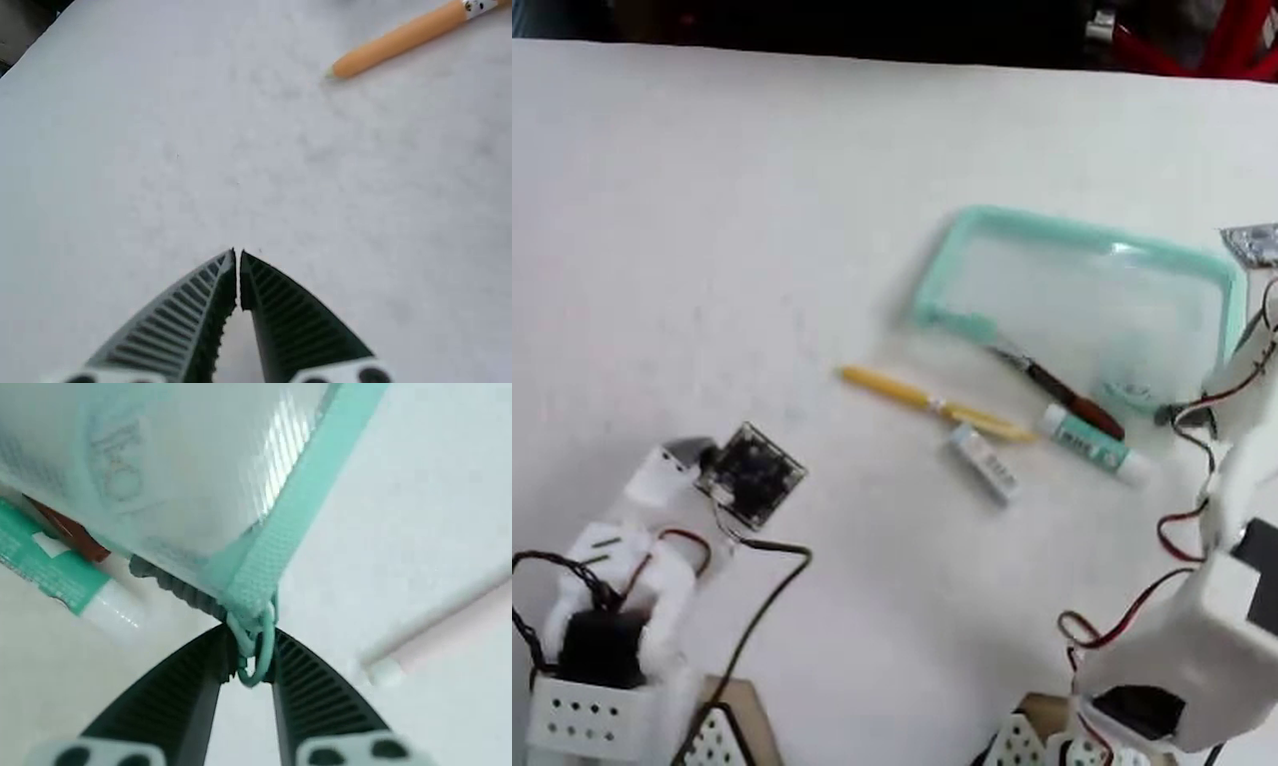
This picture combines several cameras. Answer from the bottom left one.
(1) Range to the pale stick seen at [455, 621]? Reply in plain English.
Solution: Close to 6.2 inches.
(2) Is point [278, 651] further back in the scene than point [363, 528]? True or false?
Solution: False.
(3) Work out whether point [15, 709] or point [472, 484] is the more distant one. Reply in plain English.
Solution: I'd go with point [15, 709].
(4) How far is it from point [327, 735] over to the pale stick seen at [455, 621]? Reply in plain English.
Solution: Somewhere around 4.0 inches.
(5) Which is nearest the camera out of point [327, 735] and point [397, 633]? Reply in plain English.
Solution: Point [327, 735] is nearer the lens.
(6) Range to point [336, 490]? Reply in plain English.
Solution: Maybe 5.8 inches.
(7) How far does point [363, 528] sit from point [278, 651]? Reply in plain English.
Solution: 2.5 inches or so.
